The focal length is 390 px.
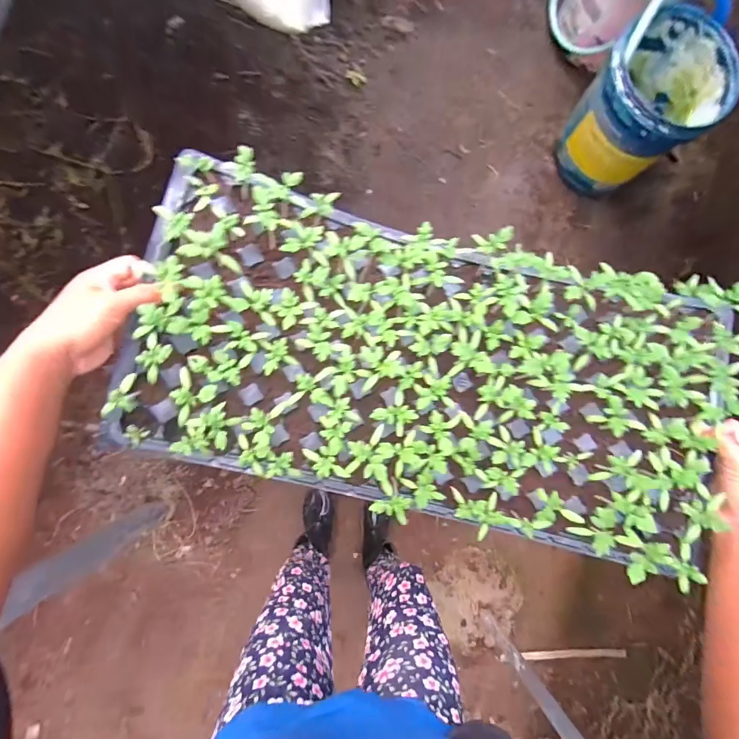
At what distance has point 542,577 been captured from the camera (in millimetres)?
1135

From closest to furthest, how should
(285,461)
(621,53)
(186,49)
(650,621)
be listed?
1. (285,461)
2. (621,53)
3. (650,621)
4. (186,49)

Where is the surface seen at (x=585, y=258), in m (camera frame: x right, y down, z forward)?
(0.700, -0.350, 1.291)

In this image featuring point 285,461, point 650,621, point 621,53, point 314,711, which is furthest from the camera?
point 650,621

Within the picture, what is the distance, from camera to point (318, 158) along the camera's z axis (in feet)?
3.854

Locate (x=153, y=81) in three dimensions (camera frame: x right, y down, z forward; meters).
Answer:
(-0.591, -0.779, 1.143)

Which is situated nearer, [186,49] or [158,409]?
[158,409]

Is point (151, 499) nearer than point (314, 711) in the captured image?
No

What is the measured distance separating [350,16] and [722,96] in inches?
39.54

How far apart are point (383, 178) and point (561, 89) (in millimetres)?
639

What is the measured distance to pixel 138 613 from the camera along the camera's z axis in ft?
3.437

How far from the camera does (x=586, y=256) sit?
1286 mm

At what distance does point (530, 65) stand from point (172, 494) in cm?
169.9

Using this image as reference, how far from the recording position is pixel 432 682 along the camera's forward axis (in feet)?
1.688

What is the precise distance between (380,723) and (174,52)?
159.7cm

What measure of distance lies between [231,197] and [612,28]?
1338mm

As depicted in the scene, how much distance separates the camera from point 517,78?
4.281 feet

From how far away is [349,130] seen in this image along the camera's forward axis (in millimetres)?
1198

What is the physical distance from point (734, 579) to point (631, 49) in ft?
3.634

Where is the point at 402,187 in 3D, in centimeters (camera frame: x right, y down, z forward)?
(9.7, -53.0, 120.6)

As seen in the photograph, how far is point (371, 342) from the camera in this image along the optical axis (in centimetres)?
39.0

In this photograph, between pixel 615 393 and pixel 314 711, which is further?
pixel 314 711

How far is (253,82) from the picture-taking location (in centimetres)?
120.1
